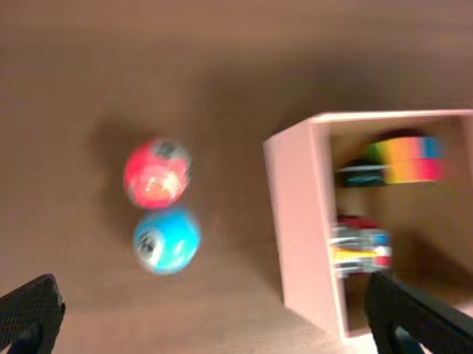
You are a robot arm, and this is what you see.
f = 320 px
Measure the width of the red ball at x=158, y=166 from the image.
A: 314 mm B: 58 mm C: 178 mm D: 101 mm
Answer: B
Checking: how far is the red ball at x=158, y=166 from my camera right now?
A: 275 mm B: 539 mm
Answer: A
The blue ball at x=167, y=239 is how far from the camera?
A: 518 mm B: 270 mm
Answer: B
